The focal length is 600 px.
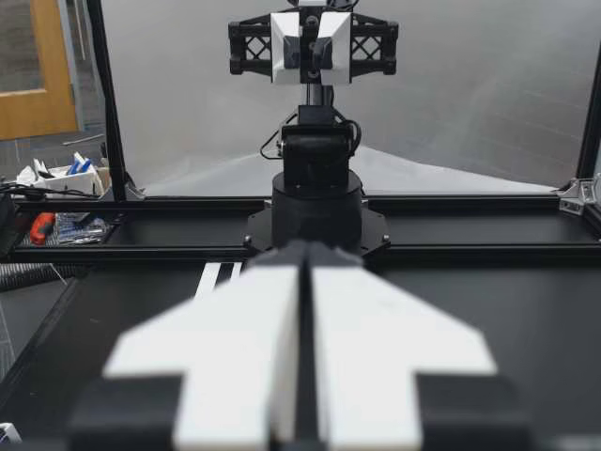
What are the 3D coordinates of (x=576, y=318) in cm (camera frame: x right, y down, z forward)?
(29.9, 9.0, 64.1)

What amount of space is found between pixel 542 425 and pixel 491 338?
120 mm

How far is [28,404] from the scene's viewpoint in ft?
1.763

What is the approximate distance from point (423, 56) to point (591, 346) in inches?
20.97

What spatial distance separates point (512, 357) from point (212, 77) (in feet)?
2.031

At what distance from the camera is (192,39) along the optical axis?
2.991 ft

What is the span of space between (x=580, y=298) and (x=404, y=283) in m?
0.197

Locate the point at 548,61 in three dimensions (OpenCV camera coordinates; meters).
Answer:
(0.387, -0.266, 0.919)

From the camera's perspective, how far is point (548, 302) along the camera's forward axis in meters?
0.669

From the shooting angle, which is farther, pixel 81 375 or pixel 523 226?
pixel 523 226

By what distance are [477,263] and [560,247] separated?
11.0 centimetres

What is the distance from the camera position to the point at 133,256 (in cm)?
76.2

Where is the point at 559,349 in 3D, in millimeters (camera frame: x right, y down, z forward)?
(260, 114, 594)

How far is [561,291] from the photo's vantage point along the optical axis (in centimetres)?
68.5

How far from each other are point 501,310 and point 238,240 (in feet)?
1.152

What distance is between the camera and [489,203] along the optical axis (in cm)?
88.7

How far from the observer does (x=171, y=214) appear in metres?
0.888

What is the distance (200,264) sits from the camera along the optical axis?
75.5 cm

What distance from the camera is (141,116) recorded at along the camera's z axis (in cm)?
95.0

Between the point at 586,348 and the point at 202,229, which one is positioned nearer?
the point at 586,348

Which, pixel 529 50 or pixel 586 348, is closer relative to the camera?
pixel 586 348
